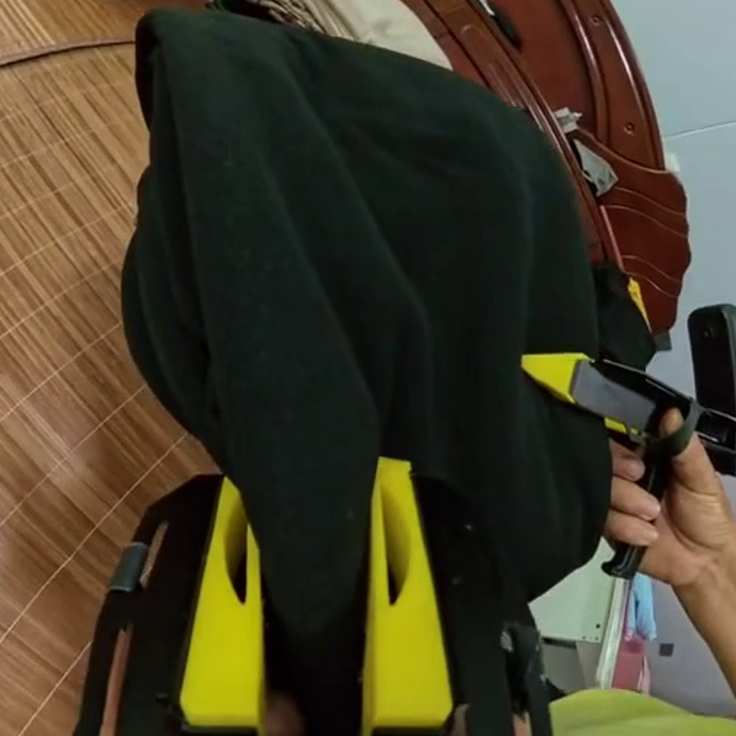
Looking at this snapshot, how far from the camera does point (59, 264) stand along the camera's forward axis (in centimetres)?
34.3

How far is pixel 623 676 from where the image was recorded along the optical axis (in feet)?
2.445

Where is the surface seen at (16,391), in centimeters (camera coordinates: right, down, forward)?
(-31.1, 0.3, 28.6)

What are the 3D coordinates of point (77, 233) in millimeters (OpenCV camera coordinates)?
(-294, -159, 364)

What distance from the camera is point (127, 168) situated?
423 mm

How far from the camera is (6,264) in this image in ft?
0.988

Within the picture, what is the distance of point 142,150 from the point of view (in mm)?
442

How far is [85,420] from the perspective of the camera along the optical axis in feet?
1.075

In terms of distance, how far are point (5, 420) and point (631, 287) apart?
1.328 metres

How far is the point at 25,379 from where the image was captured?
29.5cm

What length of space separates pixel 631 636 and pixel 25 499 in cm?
129.9

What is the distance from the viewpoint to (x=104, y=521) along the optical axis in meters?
0.312

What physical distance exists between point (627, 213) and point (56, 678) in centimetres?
145.0

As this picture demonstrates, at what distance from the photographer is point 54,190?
0.352 meters

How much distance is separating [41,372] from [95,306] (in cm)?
8.8

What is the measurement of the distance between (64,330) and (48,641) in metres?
0.296

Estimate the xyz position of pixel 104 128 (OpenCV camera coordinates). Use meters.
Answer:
(-0.301, -0.315, 0.407)

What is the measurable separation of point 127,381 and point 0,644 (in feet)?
0.922
